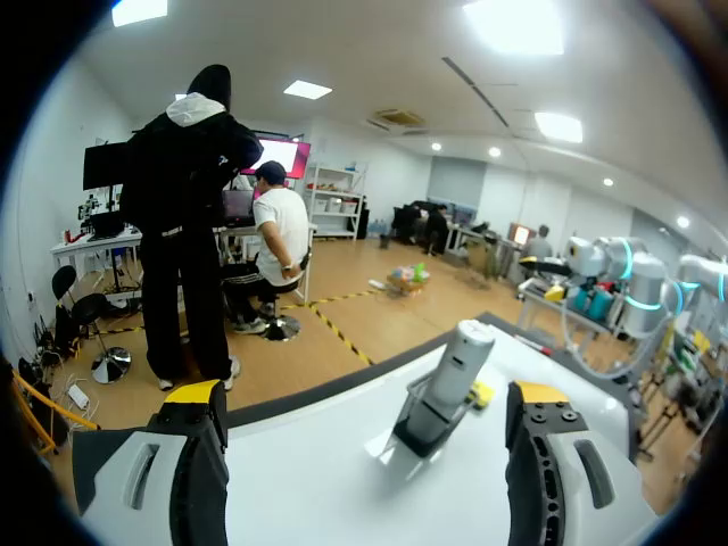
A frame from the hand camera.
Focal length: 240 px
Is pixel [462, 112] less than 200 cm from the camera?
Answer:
No
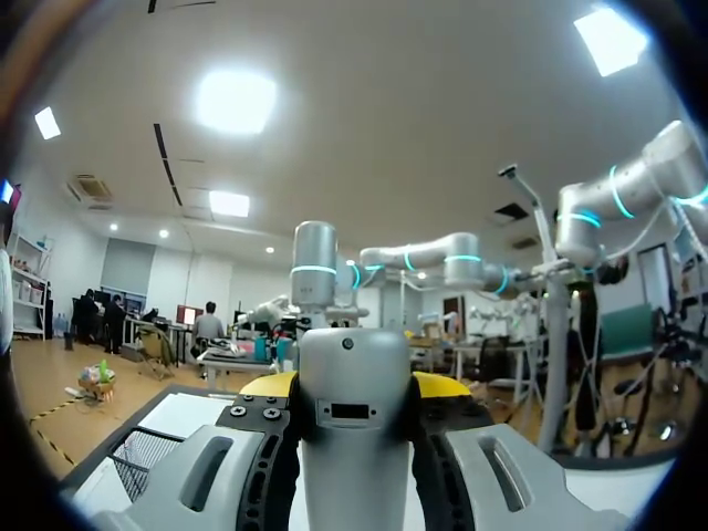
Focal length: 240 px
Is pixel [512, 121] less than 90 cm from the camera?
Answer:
No
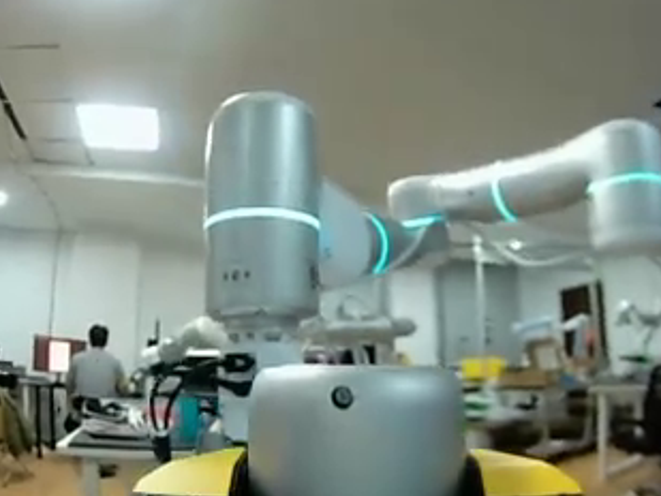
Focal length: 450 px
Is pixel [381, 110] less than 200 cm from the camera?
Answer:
No
